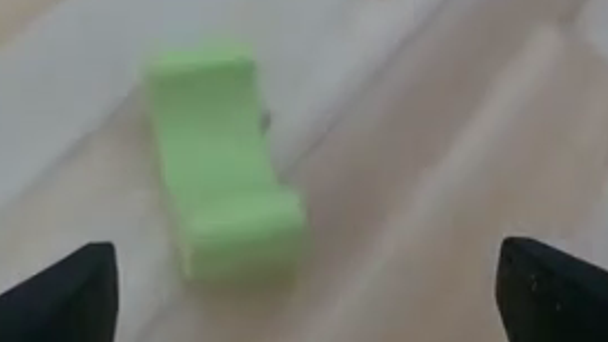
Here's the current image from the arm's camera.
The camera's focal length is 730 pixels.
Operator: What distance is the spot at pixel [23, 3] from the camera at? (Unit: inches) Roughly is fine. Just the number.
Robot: 9
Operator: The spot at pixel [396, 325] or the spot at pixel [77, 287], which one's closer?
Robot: spot at pixel [77, 287]
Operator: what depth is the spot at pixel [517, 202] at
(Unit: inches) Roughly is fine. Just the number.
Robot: 9
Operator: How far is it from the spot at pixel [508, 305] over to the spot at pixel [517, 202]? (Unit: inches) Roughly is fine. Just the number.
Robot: 5
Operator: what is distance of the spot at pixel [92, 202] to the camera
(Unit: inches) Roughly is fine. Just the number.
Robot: 8
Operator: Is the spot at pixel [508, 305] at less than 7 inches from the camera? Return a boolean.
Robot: true
